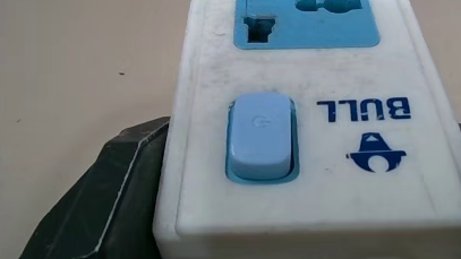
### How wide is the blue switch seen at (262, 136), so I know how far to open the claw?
It measures about 1.1 centimeters.

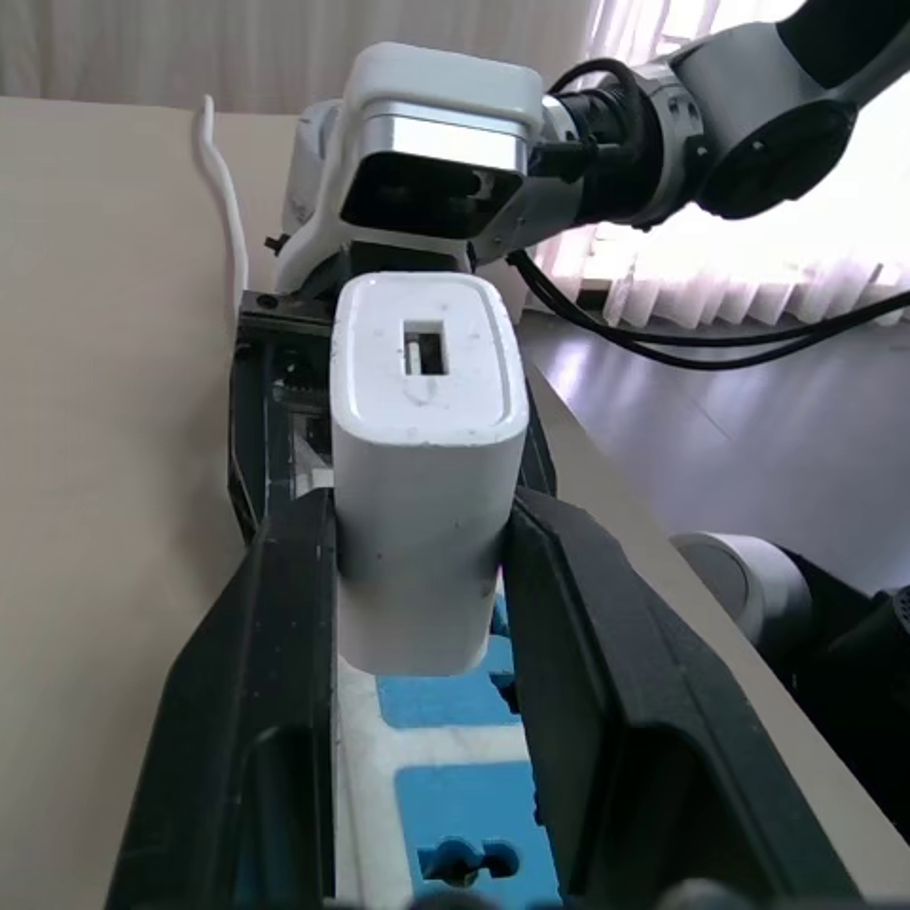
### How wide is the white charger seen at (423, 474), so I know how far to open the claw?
It measures about 2.2 centimeters.

